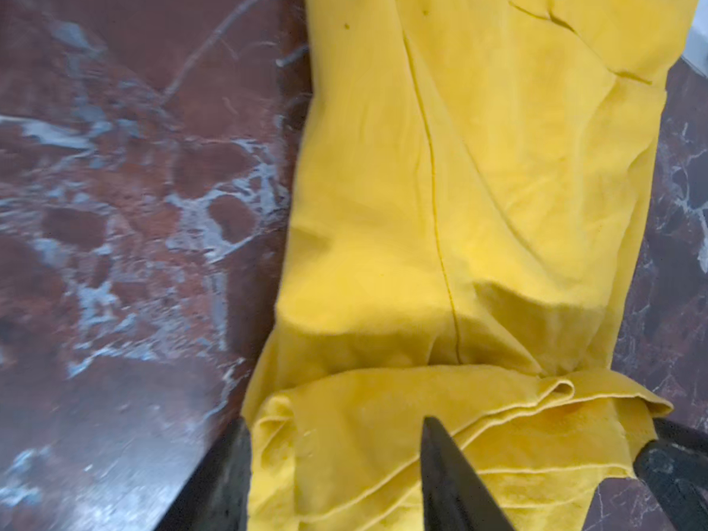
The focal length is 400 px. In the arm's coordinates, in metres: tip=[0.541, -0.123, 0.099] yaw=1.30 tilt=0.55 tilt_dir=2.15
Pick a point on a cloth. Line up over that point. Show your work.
Cloth: pixel (496, 55)
Spot straight below the gripper: (262, 341)
Offset right in the image ≈ 0.107 m
Offset up in the image ≈ 0.113 m
Image right, in the arm's axes = (cos(yaw), sin(yaw)) = (cos(1.30), sin(1.30)) = (0.267, 0.964)
Image up, in the arm's axes = (-sin(yaw), cos(yaw)) = (-0.964, 0.267)
Move = offset right · image right + offset up · image up = 0.107 · (0.267, 0.964) + 0.113 · (-0.964, 0.267) = (-0.080, 0.133) m
New position = tip + move = (0.541, -0.123) + (-0.080, 0.133) = (0.461, 0.010) m
Length of the move = √((-0.080)² + 0.133²) = 0.155 m
Lined up to begin with (within 0.02 m)? 0.155 ≥ 0.02, so no
